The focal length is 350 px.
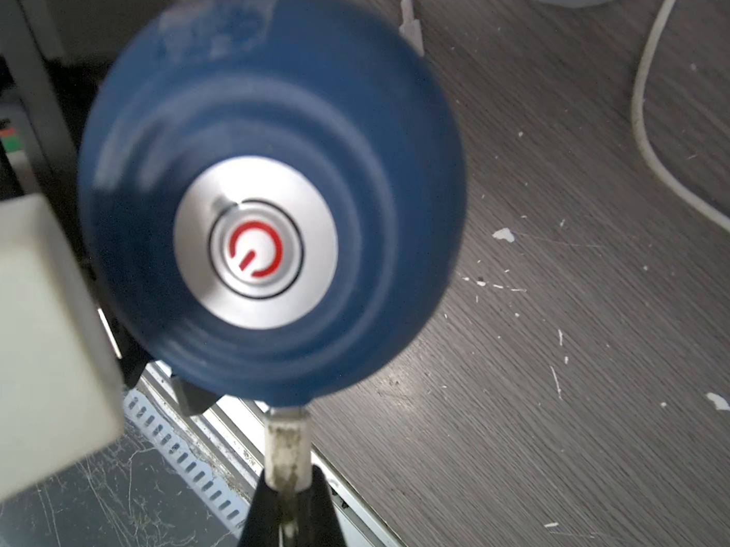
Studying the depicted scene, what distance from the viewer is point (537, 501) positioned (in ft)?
0.82

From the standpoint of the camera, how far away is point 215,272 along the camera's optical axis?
64mm

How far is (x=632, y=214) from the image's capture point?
0.21 m

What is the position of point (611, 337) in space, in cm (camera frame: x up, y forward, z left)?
(-3.3, 22.1, -13.1)

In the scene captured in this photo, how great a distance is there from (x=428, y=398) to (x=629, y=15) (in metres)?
0.21

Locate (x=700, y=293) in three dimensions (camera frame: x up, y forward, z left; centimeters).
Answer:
(-1.0, 21.1, -16.3)

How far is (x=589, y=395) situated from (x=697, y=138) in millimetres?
130

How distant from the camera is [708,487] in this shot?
0.23 metres

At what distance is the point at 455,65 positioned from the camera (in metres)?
0.20

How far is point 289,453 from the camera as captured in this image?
0.07 meters

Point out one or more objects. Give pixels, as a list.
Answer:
- white cable plug (288, 440)

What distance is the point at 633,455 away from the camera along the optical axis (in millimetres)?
234

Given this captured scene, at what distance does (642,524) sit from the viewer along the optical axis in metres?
0.24

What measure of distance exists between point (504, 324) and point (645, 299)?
6.6cm

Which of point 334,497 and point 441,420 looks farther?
point 334,497

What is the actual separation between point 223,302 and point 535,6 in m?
0.21

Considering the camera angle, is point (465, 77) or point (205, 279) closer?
point (205, 279)

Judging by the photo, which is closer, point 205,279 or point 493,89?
point 205,279
